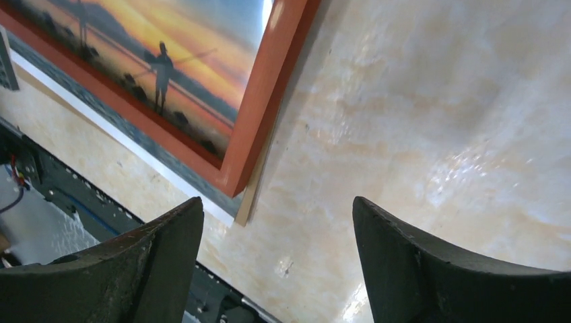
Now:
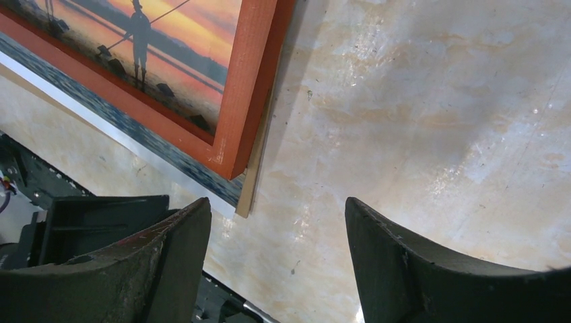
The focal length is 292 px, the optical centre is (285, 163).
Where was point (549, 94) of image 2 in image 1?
[487, 145]
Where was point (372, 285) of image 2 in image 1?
on the gripper
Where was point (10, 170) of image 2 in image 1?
[27, 168]
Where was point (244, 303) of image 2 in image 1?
[242, 298]
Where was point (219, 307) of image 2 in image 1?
[219, 301]
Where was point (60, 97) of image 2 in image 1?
[84, 108]
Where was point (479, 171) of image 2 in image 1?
[438, 198]
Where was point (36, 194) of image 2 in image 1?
[51, 192]
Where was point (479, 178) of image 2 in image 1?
[438, 203]
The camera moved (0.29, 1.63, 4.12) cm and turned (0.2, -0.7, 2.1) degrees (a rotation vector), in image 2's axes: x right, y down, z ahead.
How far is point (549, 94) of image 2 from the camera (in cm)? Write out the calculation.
In image 1: (487, 145)
Lens distortion: small
Corrected for the turn = (487, 145) rotated by (-0.2, 0.7, -2.1) degrees = (491, 138)
Shift in x = 491 - 549 = -58 px
Pixels from centre = 491 - 285 = 206 px
Depth = (focal length * move right - pixels from centre * move ahead) / shift = (292 * 0.29 - 206 * 4.12) / (-58) = (84.68 - 848.72) / (-58) = -764.04 / (-58) = 13.2 cm
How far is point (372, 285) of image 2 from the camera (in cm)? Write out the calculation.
In image 1: it moves with the camera, so can't triangulate
Depth ~ 10.5 cm
